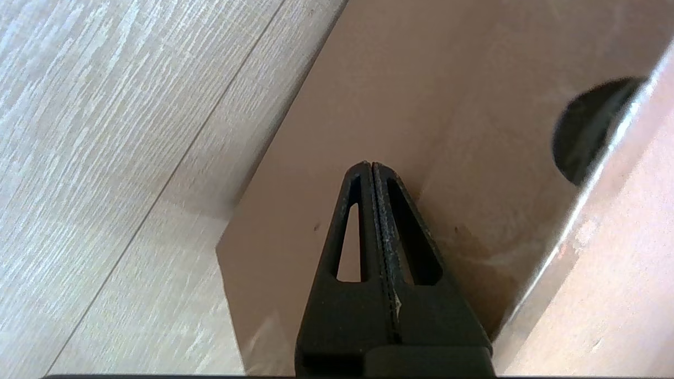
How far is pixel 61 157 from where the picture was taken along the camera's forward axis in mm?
196

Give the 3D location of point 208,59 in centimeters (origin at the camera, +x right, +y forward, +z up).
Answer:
(-7.1, 19.8, 7.2)

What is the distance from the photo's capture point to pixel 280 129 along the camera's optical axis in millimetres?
228

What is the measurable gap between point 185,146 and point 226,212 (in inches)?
2.25

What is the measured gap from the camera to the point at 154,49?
0.609 feet

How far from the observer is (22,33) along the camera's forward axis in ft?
0.528

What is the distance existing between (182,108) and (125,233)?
97 mm

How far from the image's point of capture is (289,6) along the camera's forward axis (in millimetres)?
197

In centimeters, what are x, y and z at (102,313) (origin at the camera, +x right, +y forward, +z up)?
(-17.7, 26.9, -9.4)

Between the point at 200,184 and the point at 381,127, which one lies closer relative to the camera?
the point at 381,127

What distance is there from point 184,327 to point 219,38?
0.244 metres

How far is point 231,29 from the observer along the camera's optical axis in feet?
0.633

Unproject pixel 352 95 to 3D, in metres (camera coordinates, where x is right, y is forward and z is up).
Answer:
(0.008, 0.184, 0.048)

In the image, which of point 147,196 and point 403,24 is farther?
point 147,196

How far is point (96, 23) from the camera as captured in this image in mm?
170

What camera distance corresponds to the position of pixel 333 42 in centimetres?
20.7

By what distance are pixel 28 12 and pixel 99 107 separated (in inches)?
1.88

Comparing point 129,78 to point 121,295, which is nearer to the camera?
point 129,78

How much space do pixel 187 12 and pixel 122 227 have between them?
142 mm

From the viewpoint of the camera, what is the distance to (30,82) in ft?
0.564

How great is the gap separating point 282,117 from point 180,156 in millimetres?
68
